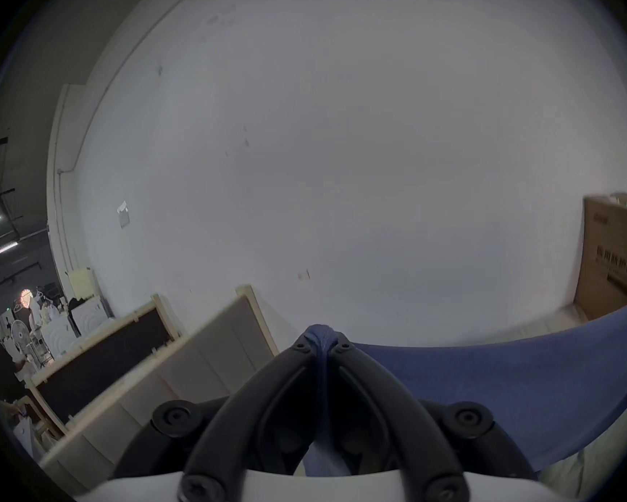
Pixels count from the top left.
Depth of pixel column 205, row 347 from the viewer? about 55.2 cm
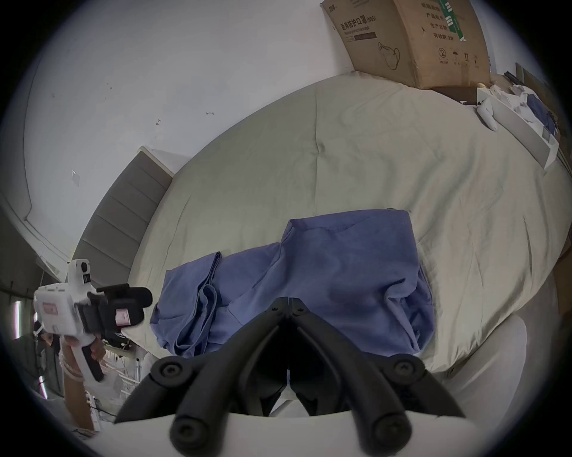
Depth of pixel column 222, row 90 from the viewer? about 73.8 cm
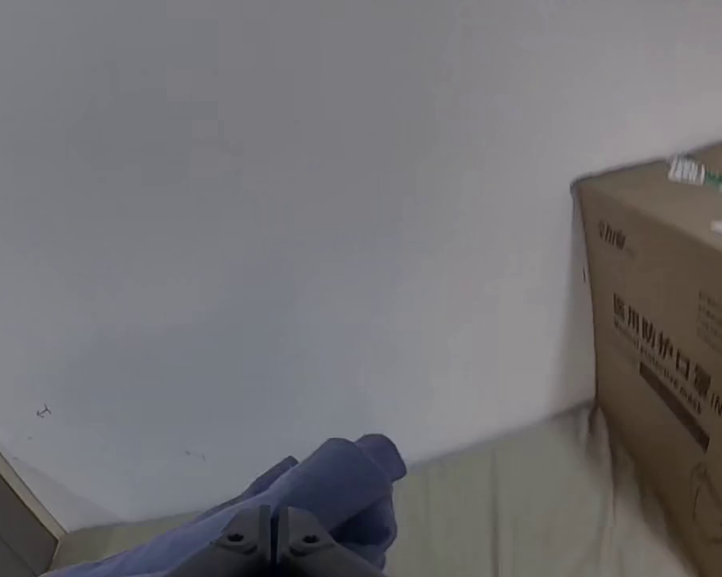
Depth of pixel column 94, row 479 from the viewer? about 94.3 cm
